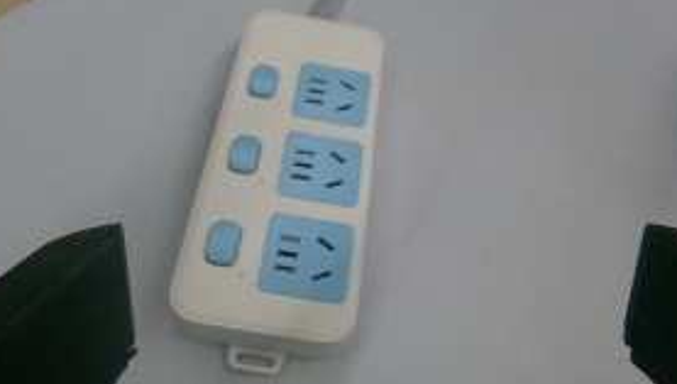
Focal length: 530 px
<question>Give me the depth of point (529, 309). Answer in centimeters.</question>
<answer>Somewhere near 24.3 centimeters.</answer>
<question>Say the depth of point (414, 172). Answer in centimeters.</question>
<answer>That's 27.1 centimeters.</answer>
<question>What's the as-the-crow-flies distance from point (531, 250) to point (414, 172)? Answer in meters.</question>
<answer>Estimated: 0.069 meters.</answer>
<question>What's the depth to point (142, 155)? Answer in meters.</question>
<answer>Somewhere near 0.253 meters.</answer>
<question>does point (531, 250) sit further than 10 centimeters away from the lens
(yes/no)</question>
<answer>yes</answer>
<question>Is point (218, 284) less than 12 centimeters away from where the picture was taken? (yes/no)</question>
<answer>no</answer>
